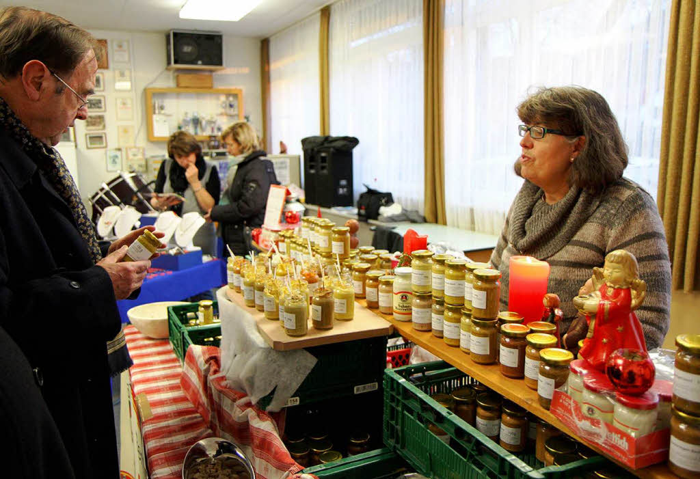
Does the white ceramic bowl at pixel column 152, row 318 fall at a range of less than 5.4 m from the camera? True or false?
true

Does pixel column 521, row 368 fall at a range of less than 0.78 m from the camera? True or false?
false

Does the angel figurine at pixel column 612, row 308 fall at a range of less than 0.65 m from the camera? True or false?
false

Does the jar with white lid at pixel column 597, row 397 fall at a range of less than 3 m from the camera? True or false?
true

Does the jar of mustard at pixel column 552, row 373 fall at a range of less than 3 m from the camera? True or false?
true

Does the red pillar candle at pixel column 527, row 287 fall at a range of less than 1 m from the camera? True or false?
false

